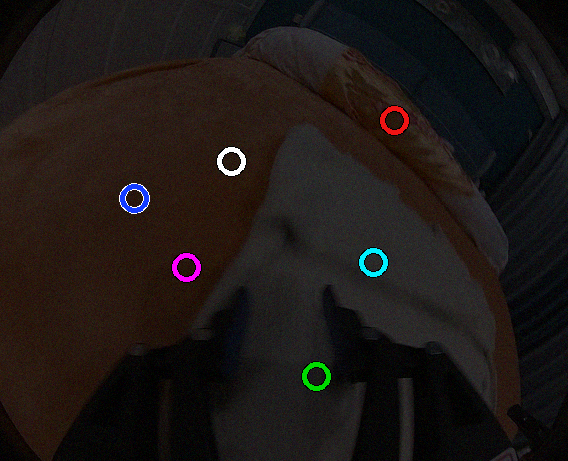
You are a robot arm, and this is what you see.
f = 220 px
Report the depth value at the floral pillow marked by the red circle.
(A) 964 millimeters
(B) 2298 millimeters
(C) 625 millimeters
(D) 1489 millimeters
(C)
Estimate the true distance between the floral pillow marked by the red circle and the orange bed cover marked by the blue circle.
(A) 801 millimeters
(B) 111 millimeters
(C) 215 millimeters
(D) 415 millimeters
(A)
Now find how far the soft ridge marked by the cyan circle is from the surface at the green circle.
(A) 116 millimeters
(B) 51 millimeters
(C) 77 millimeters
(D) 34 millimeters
(A)
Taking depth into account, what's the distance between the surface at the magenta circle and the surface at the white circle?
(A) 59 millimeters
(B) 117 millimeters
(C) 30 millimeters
(B)
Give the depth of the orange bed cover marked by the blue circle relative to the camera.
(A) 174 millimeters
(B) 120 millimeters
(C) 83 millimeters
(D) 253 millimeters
(B)
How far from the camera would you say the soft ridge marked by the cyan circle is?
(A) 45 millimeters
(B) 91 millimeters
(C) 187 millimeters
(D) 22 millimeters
(C)
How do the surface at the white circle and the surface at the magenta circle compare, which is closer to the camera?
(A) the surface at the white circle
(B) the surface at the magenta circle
(B)
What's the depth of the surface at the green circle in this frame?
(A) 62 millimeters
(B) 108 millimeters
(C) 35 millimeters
(B)
